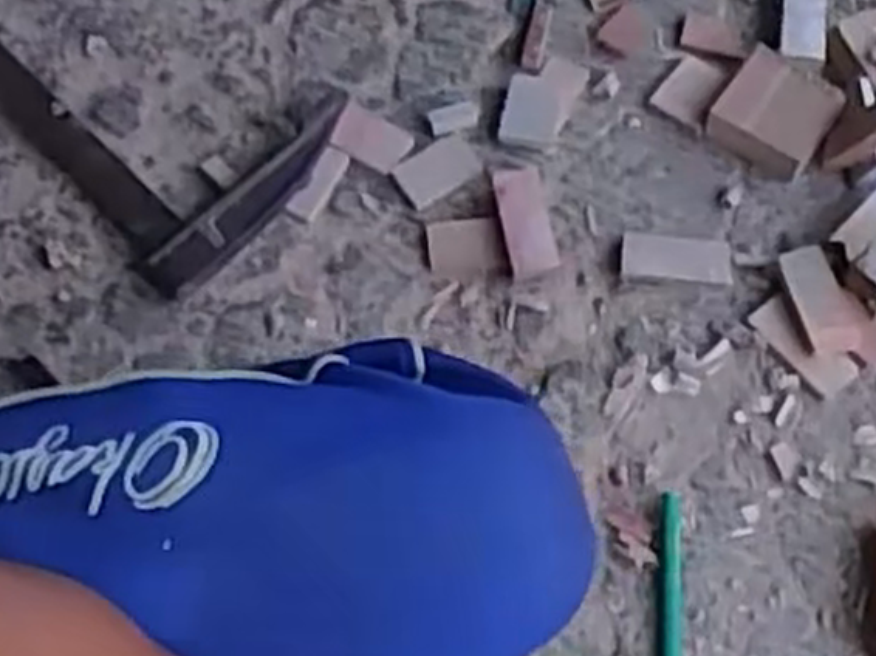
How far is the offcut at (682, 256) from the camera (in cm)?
81.8
